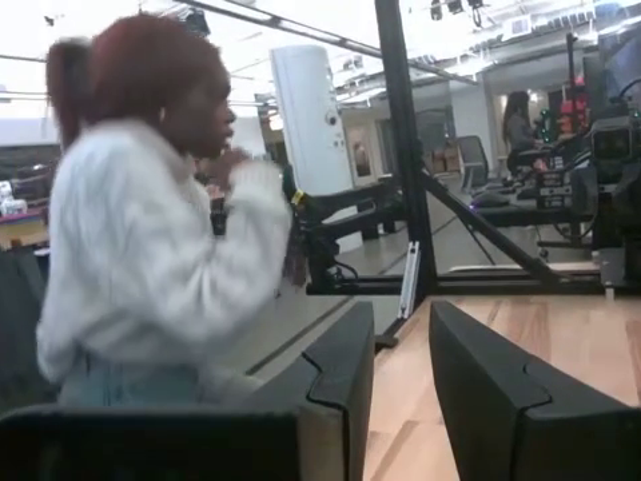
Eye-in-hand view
The point at (263, 88): less than 2300mm from camera? True or false?

False.

Quick one: depth of the point at (430, 251)? Use a full sentence.

Relative to the camera, the point at (430, 251) sits at a depth of 809mm.

What is the true 3D distance from the point at (255, 128) to the point at (590, 336)? Use a full sentence.

The distance separating the point at (255, 128) and the point at (590, 336) is roughly 4804mm.

What's the depth of the point at (385, 452) in this frame? Use a full sentence.

The distance between the camera and the point at (385, 452) comes out to 423mm.

